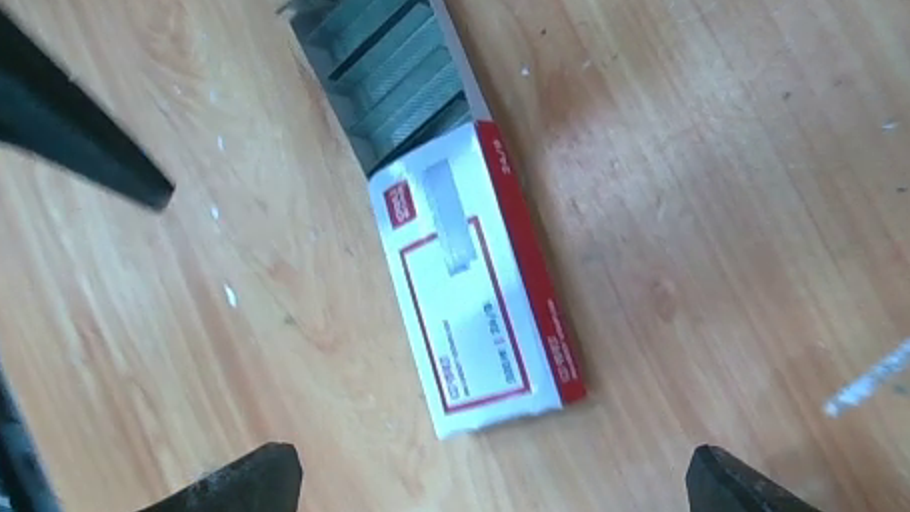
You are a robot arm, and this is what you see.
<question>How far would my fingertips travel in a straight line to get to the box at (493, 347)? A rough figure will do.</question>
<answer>0.04 meters</answer>
